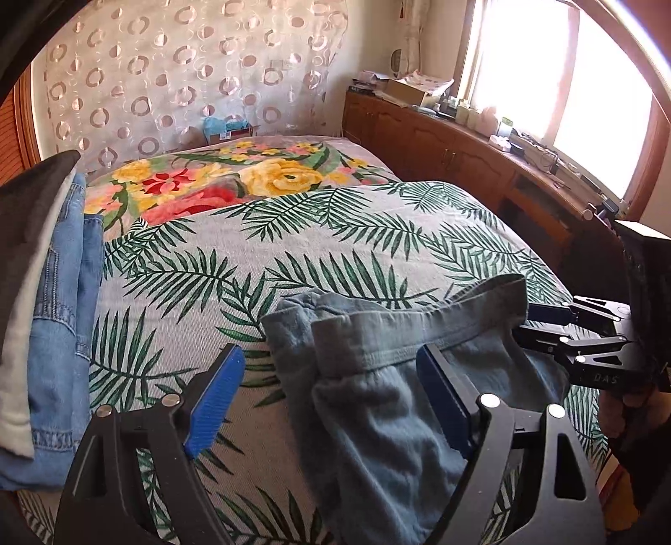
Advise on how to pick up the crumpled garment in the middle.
Pinch a thick fold and lift slowly.

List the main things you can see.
There are folded clothes, a leaf-print cover, a bright flowered cloth, a patterned curtain, a wooden counter with a box on it, and black grippers.

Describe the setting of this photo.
It is a bedroom with a large bright window and a long wooden counter beside the bed.

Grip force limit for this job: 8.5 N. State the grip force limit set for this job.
The grip force limit is 8.5 N.

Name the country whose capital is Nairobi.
Kenya

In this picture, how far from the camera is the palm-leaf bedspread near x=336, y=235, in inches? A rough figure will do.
10 inches

